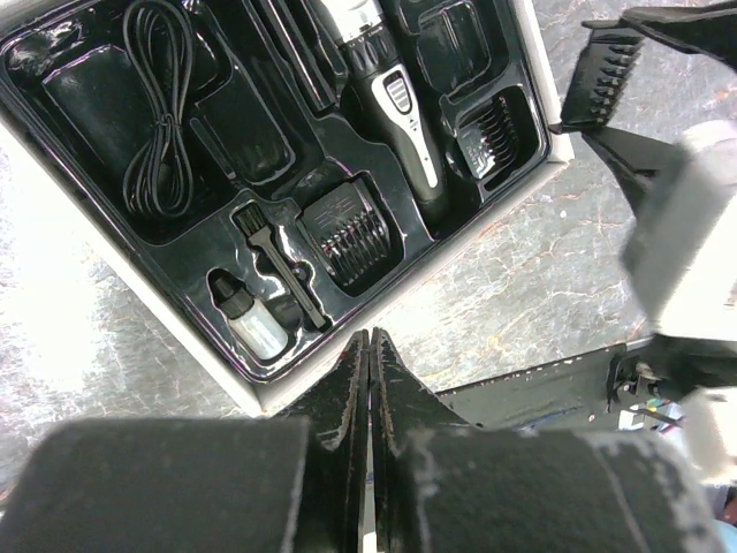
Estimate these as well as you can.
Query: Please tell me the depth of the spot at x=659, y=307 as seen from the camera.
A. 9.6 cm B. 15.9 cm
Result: A. 9.6 cm
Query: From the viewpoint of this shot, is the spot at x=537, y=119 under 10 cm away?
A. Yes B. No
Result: B. No
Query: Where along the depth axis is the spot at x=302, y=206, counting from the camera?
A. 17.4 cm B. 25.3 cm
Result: B. 25.3 cm
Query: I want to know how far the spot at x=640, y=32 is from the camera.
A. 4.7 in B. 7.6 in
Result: B. 7.6 in
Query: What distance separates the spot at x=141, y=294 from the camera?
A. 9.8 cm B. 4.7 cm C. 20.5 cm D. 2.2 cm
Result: C. 20.5 cm
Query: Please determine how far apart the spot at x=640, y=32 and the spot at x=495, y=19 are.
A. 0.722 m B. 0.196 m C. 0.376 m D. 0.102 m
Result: D. 0.102 m
